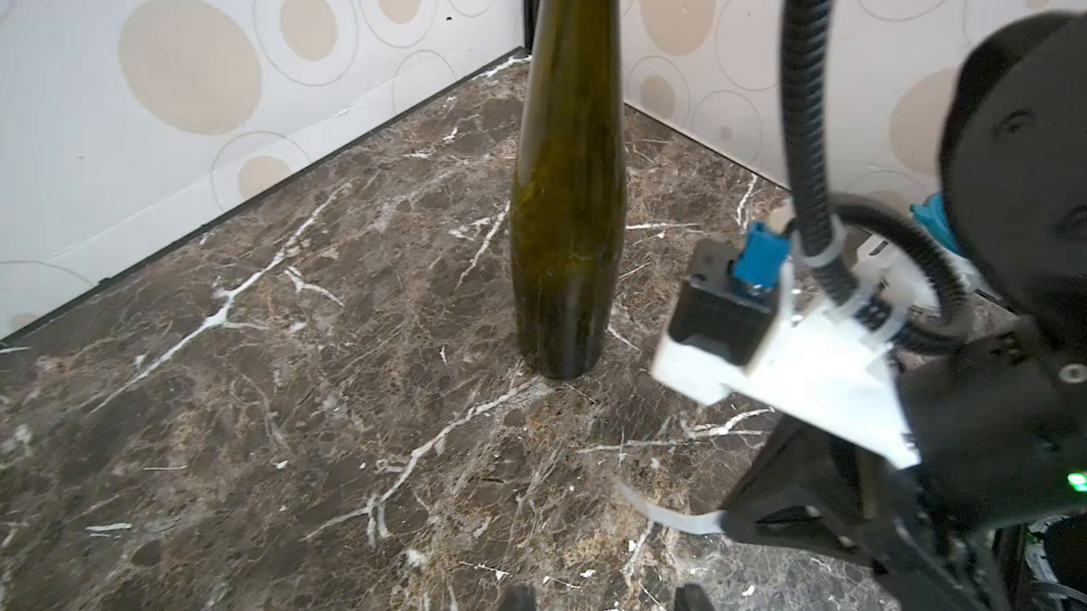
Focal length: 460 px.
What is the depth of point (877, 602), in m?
0.326
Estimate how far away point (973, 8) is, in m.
0.416
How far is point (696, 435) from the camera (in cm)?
37.7
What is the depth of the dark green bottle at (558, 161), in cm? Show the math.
Physical size ~ 5.9 cm
Edge pixels: (516, 161), (624, 161)
Size in pixels = 624 - 516 = 108 px
Depth = focal length * physical size / size in pixels = 460 * 5.9 / 108 = 25.1 cm
